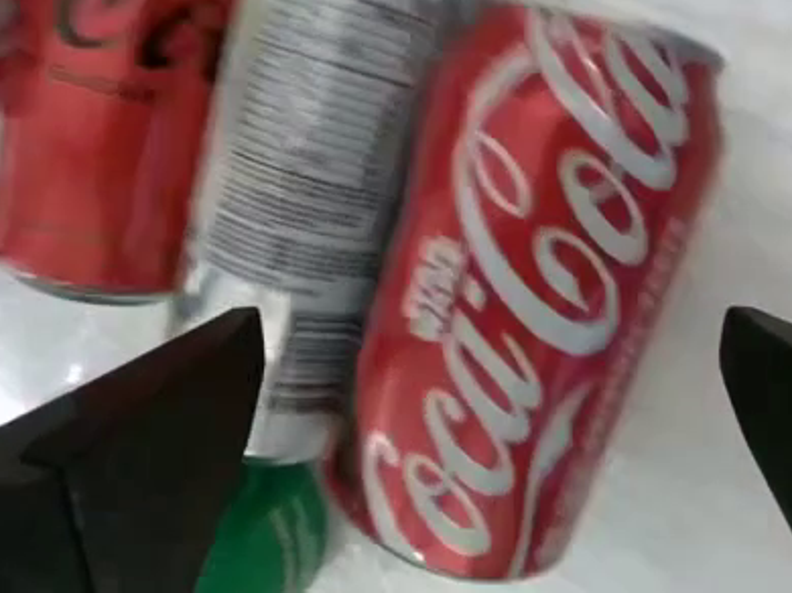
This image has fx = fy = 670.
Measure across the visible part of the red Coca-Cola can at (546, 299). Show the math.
Actual span ≈ 5.5 cm
Edge pixels: (390, 258), (653, 328)
Apparent span = √((653 - 390)² + (328 - 258)²) = 272 px
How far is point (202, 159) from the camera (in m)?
0.180
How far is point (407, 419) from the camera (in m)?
0.131
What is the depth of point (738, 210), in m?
0.170
